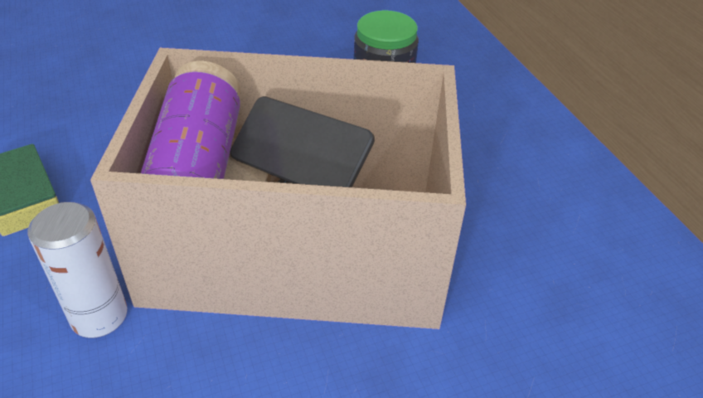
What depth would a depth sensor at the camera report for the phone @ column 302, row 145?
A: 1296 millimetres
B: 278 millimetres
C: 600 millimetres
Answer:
C
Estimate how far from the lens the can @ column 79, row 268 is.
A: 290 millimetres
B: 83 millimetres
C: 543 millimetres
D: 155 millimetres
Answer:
C
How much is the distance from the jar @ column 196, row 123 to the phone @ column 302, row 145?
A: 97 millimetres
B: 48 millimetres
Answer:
A
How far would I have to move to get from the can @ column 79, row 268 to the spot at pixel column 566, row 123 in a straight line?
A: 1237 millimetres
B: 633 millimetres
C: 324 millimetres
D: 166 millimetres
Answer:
B
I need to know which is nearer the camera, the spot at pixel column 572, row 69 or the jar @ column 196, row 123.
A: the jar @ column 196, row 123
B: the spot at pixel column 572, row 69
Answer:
A
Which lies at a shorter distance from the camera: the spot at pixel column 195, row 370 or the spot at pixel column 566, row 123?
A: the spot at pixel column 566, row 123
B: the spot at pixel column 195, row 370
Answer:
B
